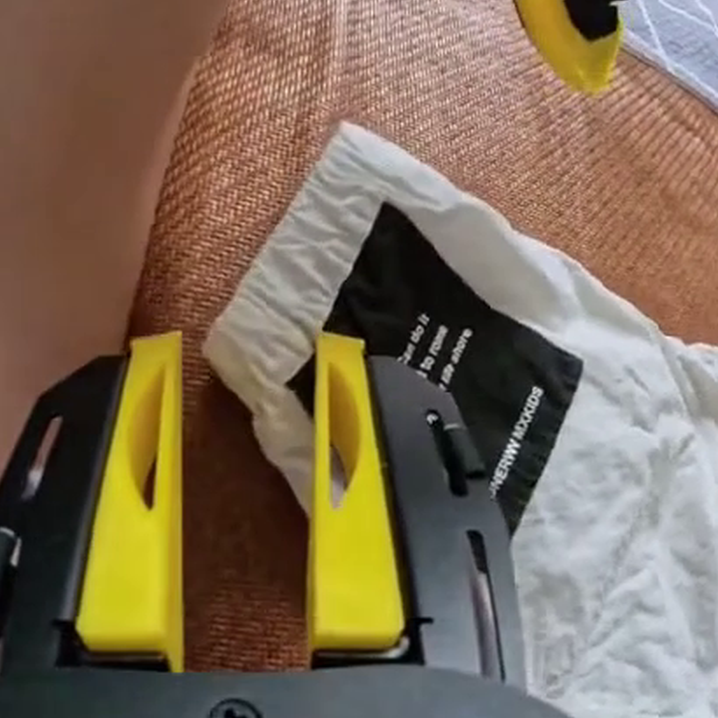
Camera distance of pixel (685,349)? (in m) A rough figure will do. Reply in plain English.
The distance between the lens and pixel (685,349) is 0.30 metres.
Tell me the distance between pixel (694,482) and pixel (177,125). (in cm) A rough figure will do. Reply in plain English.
In the real scene, pixel (694,482) and pixel (177,125) are separated by 38 centimetres, point to point.
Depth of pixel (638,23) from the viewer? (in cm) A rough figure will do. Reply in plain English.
In camera coordinates, pixel (638,23) has a depth of 44 centimetres.
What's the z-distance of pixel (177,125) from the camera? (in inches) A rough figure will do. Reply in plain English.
Pixel (177,125) appears at a camera distance of 8 inches.
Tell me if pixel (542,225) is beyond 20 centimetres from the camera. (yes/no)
Yes
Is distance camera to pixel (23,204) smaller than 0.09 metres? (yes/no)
No
